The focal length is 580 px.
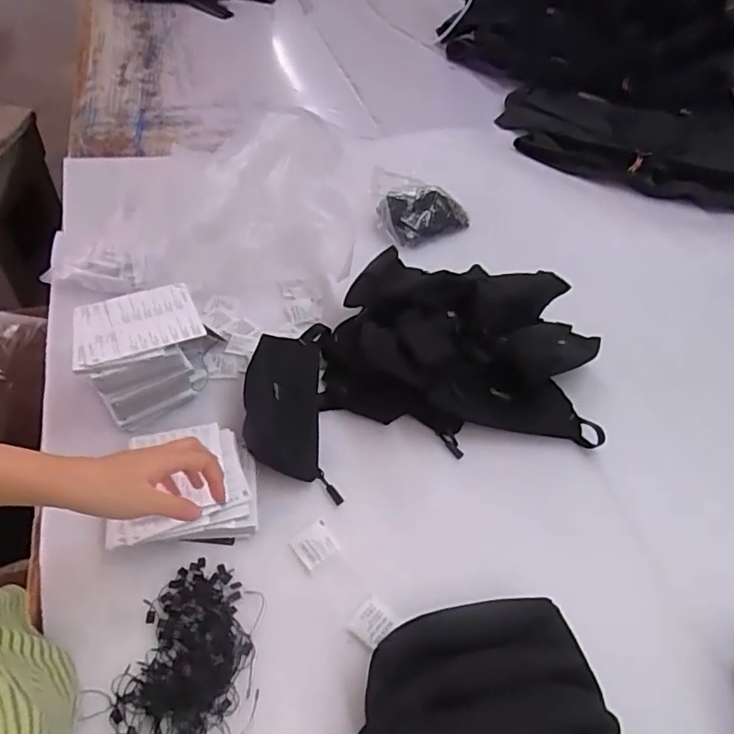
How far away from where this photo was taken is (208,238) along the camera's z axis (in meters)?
0.763

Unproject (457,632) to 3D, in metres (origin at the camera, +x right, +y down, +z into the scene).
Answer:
(0.077, 0.226, 0.491)

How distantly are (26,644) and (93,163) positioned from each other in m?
0.845

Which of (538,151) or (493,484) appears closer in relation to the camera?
(493,484)

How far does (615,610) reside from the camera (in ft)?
1.841

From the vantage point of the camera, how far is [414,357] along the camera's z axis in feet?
2.140

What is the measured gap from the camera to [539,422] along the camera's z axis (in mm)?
687

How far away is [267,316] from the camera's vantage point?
2.708 feet

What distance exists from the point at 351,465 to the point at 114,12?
159.7cm

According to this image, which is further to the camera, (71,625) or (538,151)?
(538,151)

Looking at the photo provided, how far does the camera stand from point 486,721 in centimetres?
42.0

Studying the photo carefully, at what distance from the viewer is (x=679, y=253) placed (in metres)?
0.905

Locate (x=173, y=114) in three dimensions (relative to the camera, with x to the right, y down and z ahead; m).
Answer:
(-0.399, -0.520, 1.196)

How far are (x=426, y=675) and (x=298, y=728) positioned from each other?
0.118 metres

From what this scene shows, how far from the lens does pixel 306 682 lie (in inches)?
19.58

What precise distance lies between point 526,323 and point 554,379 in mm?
75

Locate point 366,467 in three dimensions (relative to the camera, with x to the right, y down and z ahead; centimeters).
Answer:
(-0.1, 11.2, 64.5)

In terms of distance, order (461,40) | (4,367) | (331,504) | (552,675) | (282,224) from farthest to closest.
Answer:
(461,40) > (4,367) > (282,224) > (331,504) > (552,675)

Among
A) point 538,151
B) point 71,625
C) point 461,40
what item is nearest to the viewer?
point 71,625

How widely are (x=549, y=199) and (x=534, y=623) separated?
77.3cm

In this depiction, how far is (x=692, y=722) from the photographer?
0.496 m

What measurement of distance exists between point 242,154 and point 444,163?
1.806 feet

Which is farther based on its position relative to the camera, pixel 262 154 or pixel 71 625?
pixel 262 154
